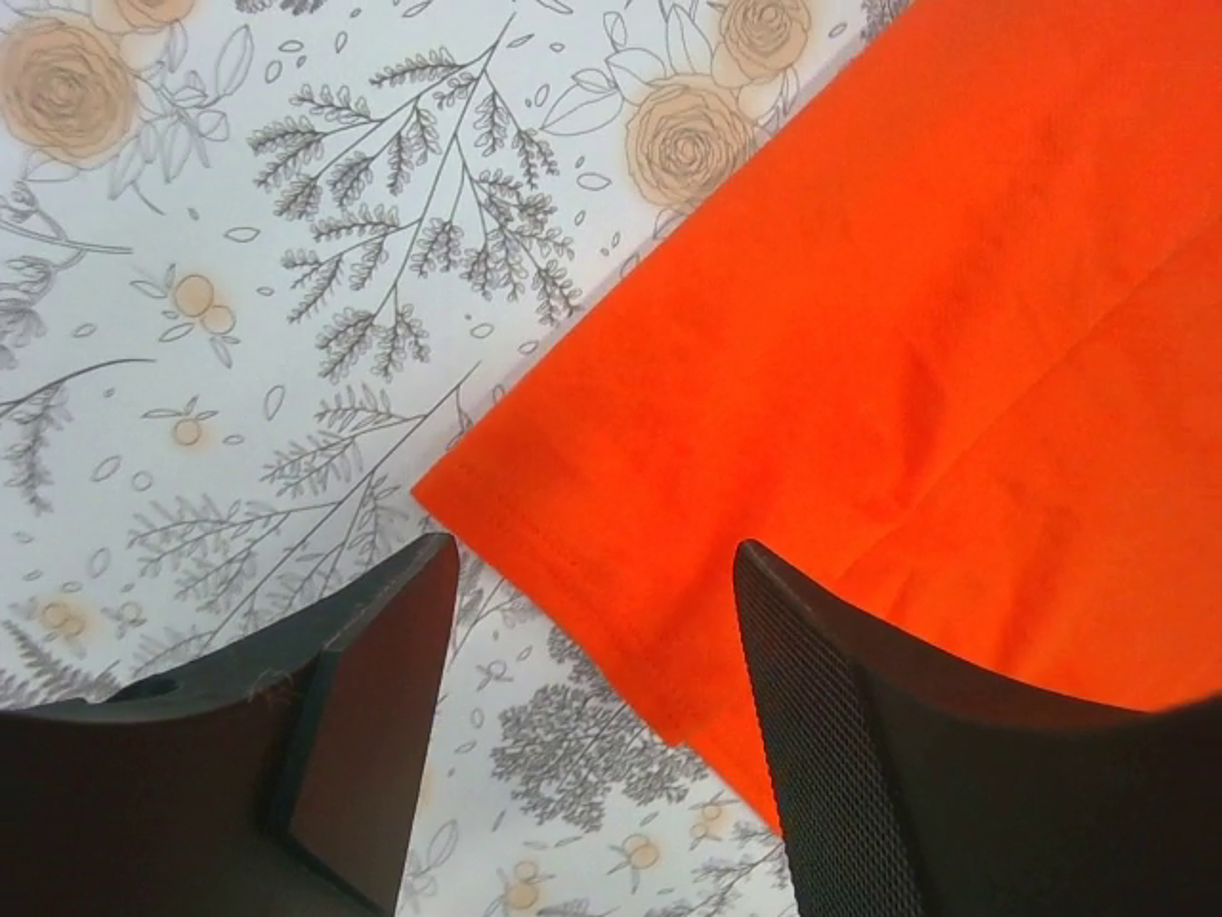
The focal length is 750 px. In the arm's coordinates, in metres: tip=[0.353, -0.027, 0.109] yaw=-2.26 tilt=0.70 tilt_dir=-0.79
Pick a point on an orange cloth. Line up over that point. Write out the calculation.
Orange cloth: at (919, 362)
Where the gripper would land: (569, 472)
Offset right in the picture ≈ 0.109 m
Offset up in the picture ≈ 0.035 m
Picture right, in the arm's axes = (cos(yaw), sin(yaw)) = (cos(-2.26), sin(-2.26)) = (-0.636, -0.772)
Picture up, in the arm's axes = (-sin(yaw), cos(yaw)) = (0.772, -0.636)
Move = offset right × picture right + offset up × picture up = 0.109 × (-0.636, -0.772) + 0.035 × (0.772, -0.636) = (-0.042, -0.106) m
Target = tip + move = (0.353, -0.027) + (-0.042, -0.106) = (0.311, -0.133) m
Distance to move = √((-0.042)² + (-0.106)²) = 0.114 m
Lined up already (within 0.02 m)? 0.114 ≥ 0.02, so no
